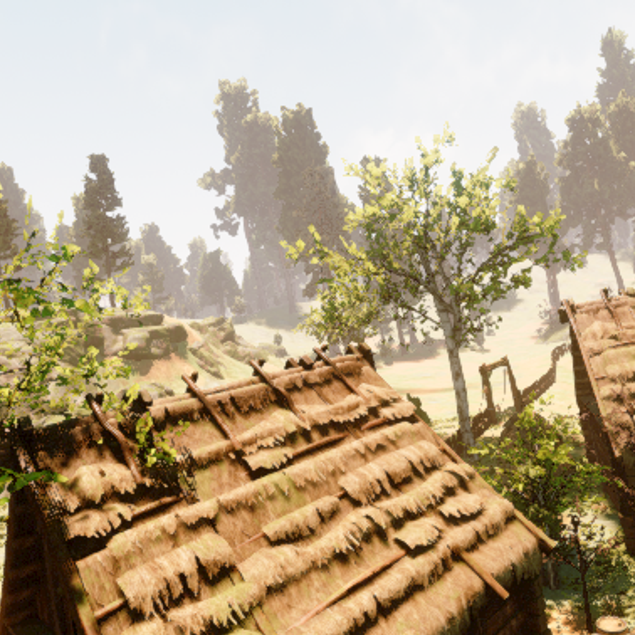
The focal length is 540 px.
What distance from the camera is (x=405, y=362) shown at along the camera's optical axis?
79.2 metres

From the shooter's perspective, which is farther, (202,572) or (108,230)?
(108,230)

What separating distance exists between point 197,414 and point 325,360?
3.86 meters

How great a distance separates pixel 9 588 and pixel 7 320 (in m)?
5.78

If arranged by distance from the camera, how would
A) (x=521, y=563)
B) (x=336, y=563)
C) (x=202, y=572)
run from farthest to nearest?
(x=521, y=563) > (x=336, y=563) > (x=202, y=572)

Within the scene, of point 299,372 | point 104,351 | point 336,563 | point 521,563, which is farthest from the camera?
point 104,351

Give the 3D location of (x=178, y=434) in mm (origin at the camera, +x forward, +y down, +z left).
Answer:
(9546, 2043, 2390)

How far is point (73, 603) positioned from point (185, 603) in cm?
151

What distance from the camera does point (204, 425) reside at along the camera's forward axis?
35.8ft

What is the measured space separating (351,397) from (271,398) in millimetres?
2136

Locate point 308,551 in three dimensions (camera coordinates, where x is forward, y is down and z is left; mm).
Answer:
(9237, 3982, 135)

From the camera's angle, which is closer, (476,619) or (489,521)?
(476,619)

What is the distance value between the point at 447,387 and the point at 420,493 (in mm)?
44580

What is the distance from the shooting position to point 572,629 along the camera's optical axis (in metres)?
13.7

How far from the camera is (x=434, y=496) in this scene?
1126 cm

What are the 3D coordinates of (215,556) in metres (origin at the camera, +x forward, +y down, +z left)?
(8.59, 3.75, 1.57)

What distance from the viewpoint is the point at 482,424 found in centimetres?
3180

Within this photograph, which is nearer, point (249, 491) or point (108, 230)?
point (249, 491)

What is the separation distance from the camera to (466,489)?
38.9 ft

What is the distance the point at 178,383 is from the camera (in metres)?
49.2

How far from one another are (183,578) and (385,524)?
382 cm

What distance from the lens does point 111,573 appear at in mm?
8042

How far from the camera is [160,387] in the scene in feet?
135
